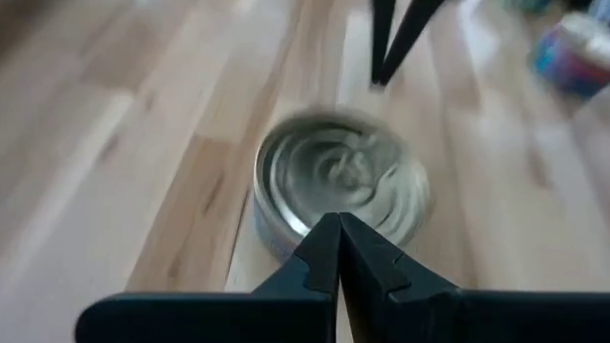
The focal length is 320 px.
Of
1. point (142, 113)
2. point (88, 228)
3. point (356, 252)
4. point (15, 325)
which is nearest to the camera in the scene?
point (356, 252)

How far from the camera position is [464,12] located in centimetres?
37.4

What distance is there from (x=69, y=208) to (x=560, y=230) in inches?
12.12

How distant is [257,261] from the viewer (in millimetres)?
168

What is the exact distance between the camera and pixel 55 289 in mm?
143

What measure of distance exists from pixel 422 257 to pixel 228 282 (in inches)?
4.40

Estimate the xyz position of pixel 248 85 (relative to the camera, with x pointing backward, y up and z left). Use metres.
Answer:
(-0.235, 0.062, 0.041)

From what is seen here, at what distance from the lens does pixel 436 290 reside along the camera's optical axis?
0.187 feet

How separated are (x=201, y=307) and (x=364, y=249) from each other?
0.049 m

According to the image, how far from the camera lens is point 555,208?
23.4 cm

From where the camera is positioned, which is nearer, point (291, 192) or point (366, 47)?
point (291, 192)

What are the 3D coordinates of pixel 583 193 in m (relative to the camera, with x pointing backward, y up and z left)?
(-0.249, -0.017, -0.222)

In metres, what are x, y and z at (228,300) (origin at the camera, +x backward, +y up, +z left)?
(-0.035, -0.014, 0.008)

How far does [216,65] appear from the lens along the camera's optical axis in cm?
23.9

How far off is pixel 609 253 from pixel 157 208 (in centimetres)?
30.0

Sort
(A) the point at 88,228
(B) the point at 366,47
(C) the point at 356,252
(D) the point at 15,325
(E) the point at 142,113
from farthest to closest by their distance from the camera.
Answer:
(B) the point at 366,47
(E) the point at 142,113
(A) the point at 88,228
(D) the point at 15,325
(C) the point at 356,252

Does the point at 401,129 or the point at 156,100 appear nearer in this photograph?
the point at 156,100

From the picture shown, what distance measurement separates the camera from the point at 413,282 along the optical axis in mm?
61

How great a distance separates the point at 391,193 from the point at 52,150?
0.600 ft

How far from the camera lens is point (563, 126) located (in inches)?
11.50

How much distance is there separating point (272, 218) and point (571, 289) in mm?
200

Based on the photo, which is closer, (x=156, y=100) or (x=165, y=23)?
(x=156, y=100)

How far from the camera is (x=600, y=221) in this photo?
0.774ft
